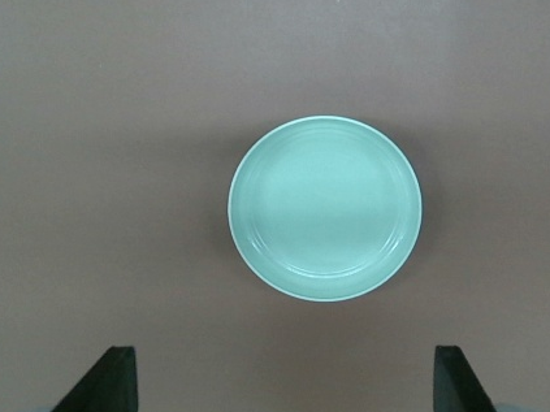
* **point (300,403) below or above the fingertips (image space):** below
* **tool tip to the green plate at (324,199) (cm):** 37.1
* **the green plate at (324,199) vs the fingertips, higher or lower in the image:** higher
